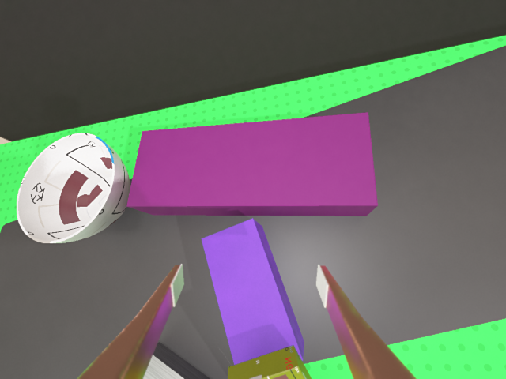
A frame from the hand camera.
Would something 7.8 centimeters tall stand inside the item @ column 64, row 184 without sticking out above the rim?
no
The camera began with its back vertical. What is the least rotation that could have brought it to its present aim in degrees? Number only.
68
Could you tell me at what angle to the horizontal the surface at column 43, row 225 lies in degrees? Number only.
72
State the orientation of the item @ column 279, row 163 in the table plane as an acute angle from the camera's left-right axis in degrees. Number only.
3
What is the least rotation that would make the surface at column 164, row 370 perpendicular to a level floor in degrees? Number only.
89
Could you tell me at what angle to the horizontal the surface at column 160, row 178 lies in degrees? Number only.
0
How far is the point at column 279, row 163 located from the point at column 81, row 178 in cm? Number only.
22.7
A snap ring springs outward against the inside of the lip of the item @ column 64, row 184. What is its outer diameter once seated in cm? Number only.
10.3
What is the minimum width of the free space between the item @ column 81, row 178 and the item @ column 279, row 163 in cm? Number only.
0.7
